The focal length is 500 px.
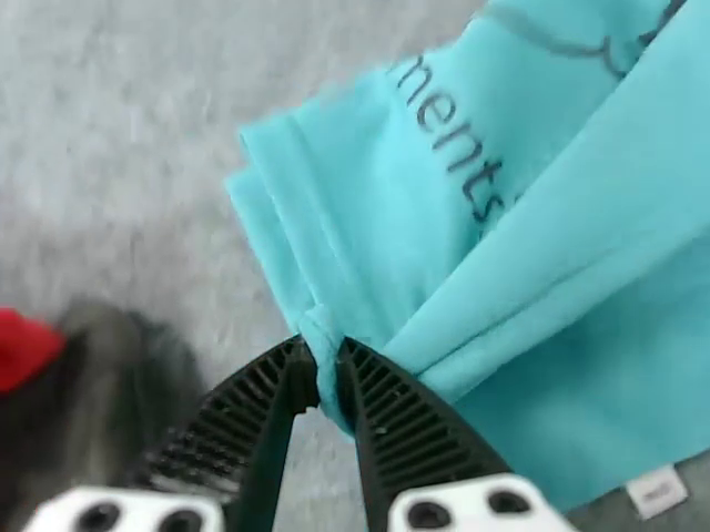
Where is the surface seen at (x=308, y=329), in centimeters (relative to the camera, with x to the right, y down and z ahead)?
(-0.9, 1.7, 12.7)

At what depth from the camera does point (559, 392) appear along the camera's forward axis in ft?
0.453

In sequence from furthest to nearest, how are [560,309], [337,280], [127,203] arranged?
1. [127,203]
2. [337,280]
3. [560,309]

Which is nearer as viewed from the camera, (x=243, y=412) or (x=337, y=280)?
(x=243, y=412)

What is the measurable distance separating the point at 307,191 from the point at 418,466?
90mm

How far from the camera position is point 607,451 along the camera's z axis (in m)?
0.136

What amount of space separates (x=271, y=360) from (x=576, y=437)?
85mm

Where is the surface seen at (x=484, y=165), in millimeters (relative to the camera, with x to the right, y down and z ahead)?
(40, -27, 143)

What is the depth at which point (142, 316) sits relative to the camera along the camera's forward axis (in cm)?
16.8

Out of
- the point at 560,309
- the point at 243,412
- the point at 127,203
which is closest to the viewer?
the point at 243,412

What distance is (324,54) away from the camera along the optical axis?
0.611ft

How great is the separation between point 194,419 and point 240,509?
0.024 meters

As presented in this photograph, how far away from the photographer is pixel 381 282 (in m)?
0.146

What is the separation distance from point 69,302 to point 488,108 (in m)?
0.148

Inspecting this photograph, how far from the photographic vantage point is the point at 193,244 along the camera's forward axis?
17.2 centimetres

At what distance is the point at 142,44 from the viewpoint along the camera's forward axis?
195 mm

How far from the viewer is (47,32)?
20.1 cm

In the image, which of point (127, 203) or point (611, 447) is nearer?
point (611, 447)

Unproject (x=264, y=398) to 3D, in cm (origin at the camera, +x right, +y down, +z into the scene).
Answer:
(-1.6, 2.8, 10.3)

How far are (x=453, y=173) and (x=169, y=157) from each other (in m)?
0.101

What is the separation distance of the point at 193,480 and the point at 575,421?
0.103 metres

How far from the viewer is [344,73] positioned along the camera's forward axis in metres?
0.183

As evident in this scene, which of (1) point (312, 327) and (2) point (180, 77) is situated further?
(2) point (180, 77)
